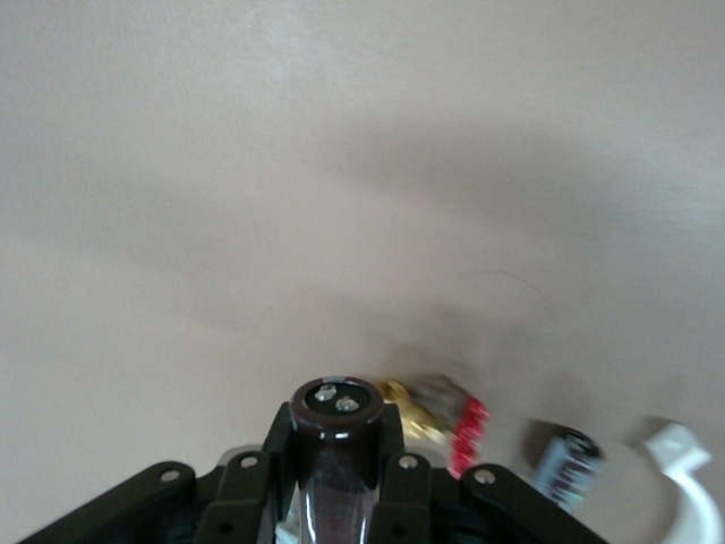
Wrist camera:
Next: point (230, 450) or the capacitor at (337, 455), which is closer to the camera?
capacitor at (337, 455)

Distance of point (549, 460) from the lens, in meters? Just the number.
0.28

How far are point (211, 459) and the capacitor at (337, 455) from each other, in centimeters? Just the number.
25

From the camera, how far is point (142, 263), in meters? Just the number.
0.28

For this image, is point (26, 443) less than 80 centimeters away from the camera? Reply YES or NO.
YES.

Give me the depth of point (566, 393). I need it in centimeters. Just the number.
29

